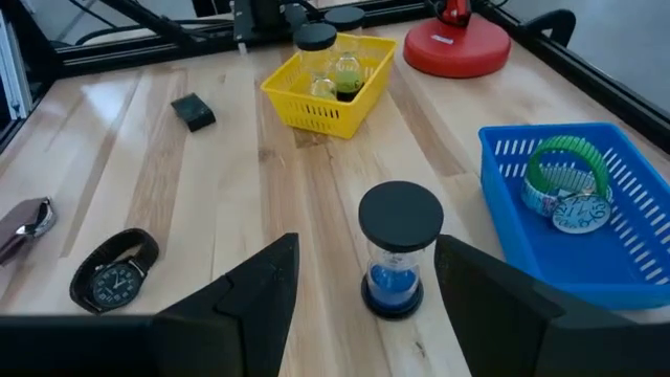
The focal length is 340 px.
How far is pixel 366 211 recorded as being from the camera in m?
0.188

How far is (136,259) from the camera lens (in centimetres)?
27.2

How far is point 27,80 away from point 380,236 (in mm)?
634

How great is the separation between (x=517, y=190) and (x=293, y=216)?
208 millimetres

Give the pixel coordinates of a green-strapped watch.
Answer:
(566, 187)

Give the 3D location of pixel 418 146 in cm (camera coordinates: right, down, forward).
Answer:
(9.0, -4.9, 37.0)

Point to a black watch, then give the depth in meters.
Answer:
(111, 269), 0.256 meters

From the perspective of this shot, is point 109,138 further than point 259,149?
Yes

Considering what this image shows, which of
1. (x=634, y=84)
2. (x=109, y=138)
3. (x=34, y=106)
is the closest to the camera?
(x=109, y=138)

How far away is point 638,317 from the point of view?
0.231 metres

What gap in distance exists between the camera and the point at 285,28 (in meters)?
0.564

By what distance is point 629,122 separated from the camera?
0.363 meters

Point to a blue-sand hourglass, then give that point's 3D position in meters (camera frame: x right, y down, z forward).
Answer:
(399, 249), at (0.033, 0.030, 0.175)

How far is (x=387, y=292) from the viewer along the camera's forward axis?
0.229m

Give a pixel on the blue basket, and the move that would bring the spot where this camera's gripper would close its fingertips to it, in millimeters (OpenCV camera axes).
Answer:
[618, 266], offset (203, 38, 145)

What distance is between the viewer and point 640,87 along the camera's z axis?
1.838 meters

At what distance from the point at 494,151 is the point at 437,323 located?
159 mm

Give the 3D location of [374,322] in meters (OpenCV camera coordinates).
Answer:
(0.028, 0.094, 0.245)

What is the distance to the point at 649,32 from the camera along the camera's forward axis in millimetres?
2226

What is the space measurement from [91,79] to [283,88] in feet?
1.205

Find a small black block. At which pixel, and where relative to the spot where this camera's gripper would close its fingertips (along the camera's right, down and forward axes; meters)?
(194,111), offset (-0.187, -0.119, 0.314)
